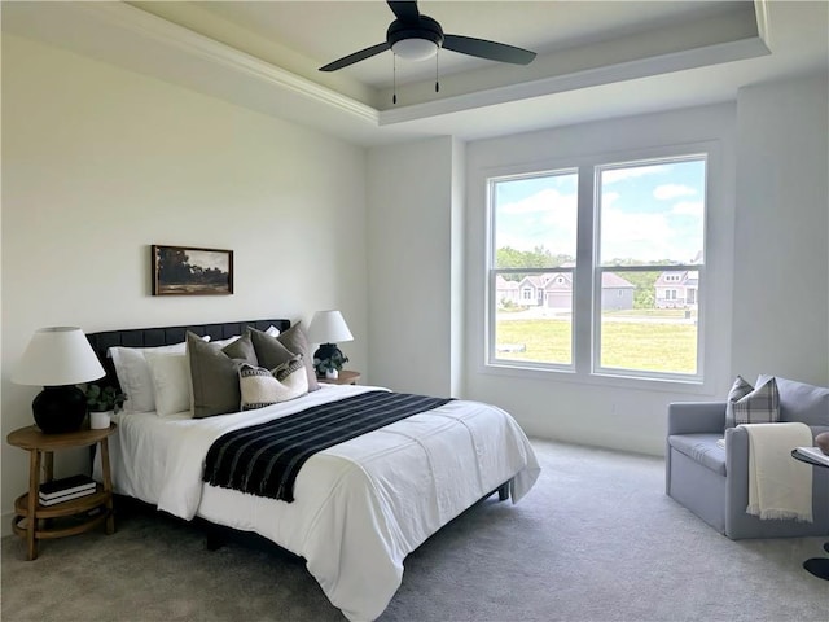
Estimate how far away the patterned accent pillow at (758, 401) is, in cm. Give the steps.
Edge pixels: (771, 377), (771, 423)
Physical size ≈ 28.4 cm
Size in the image = 423 − 377 = 46 px
Focal length ≈ 550 px
Distance from the camera = focal length × physical size / size in the image = 550 × 28.4 / 46 = 339.6 cm
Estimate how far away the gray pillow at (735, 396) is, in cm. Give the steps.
Edge pixels: (748, 382), (725, 427)
Physical size ≈ 32.9 cm
Size in the image = √((748 − 725)² + (427 − 382)²) = 51 px
Distance from the camera = focal length × physical size / size in the image = 550 × 32.9 / 51 = 354.8 cm
